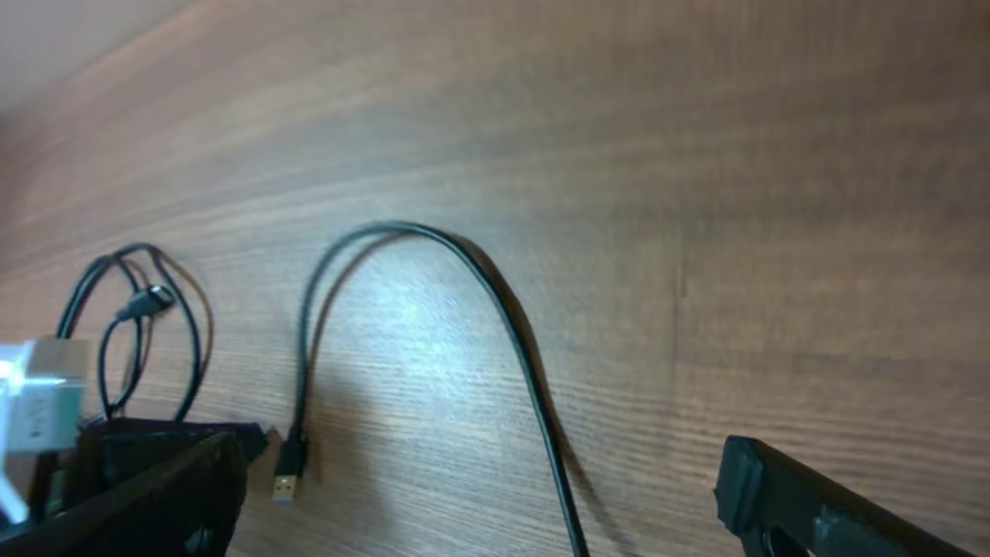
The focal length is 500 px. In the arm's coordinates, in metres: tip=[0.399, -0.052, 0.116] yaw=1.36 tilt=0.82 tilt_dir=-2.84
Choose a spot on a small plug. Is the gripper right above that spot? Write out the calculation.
Small plug: at (152, 300)
Spot straight below the gripper: (634, 436)
Gap right in the picture ≈ -0.368 m
Gap up in the picture ≈ 0.092 m
Picture right, in the arm's axes = (cos(yaw), sin(yaw)) = (cos(1.36), sin(1.36)) = (0.209, 0.978)
Picture up, in the arm's axes = (-sin(yaw), cos(yaw)) = (-0.978, 0.209)
Move = gap right * picture right + gap up * picture up = -0.368 * (0.209, 0.978) + 0.092 * (-0.978, 0.209) = (-0.167, -0.341) m
Goal = tip + move = (0.399, -0.052) + (-0.167, -0.341) = (0.232, -0.393) m
Distance to move = sqrt((-0.167)^2 + (-0.341)^2) = 0.380 m
Lined up (within 0.02 m)? 0.380 >= 0.02, so no
